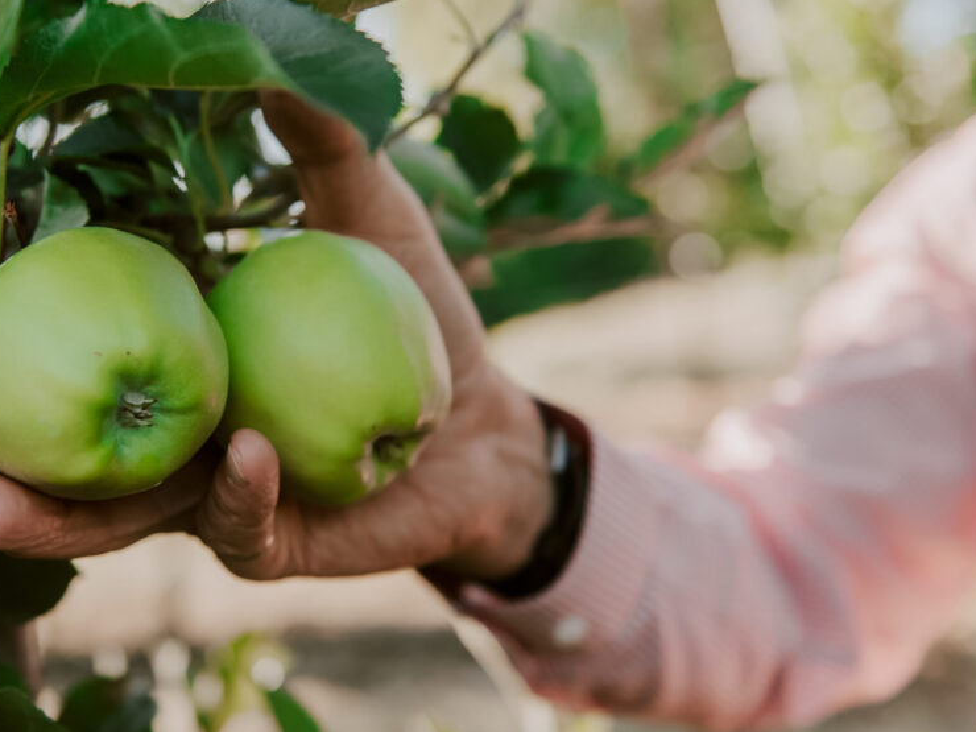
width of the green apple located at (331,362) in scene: 6.5 cm
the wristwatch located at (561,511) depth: 55.0 cm
